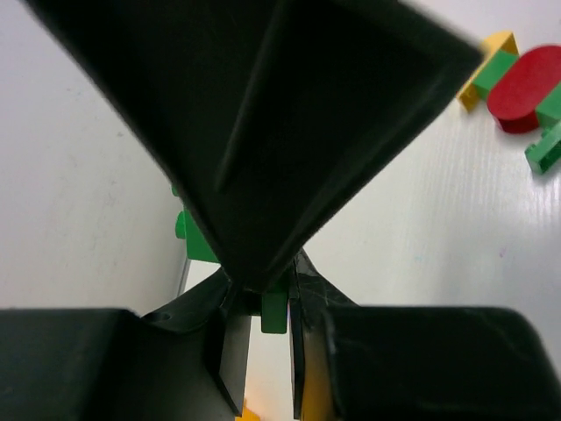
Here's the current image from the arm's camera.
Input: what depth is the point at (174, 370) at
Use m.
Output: Around 0.048 m.
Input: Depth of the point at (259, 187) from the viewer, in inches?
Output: That's 2.7 in.
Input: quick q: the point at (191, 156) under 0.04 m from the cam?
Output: no
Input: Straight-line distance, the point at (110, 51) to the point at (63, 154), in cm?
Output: About 51.6 cm.
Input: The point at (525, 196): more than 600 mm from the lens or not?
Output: no
